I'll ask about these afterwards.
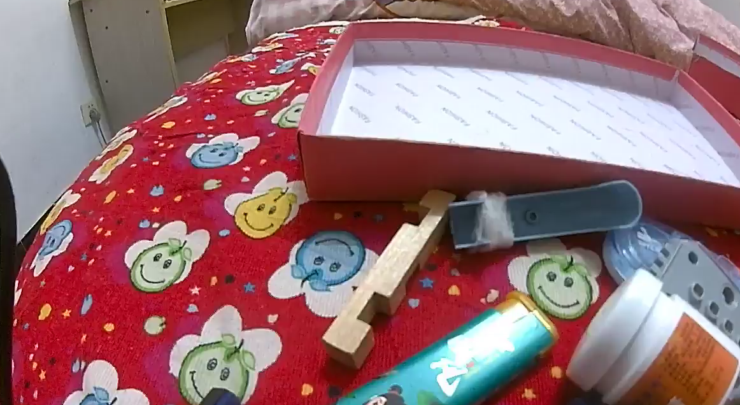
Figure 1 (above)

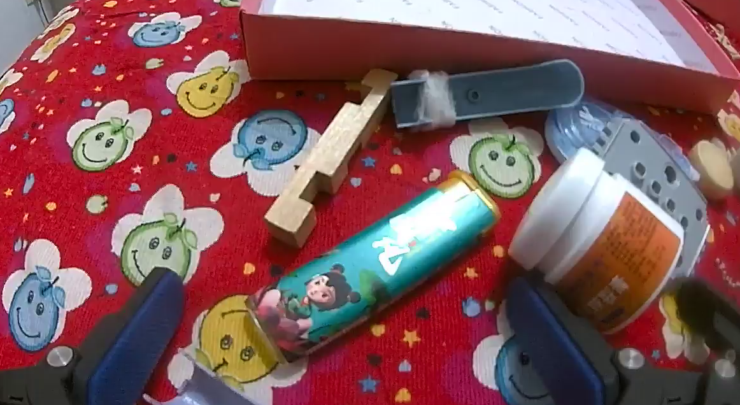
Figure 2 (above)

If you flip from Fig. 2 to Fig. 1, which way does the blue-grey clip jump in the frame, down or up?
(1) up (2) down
2
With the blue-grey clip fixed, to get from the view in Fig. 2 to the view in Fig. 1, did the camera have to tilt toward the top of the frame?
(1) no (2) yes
2
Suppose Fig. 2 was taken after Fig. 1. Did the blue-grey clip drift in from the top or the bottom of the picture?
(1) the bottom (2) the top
1
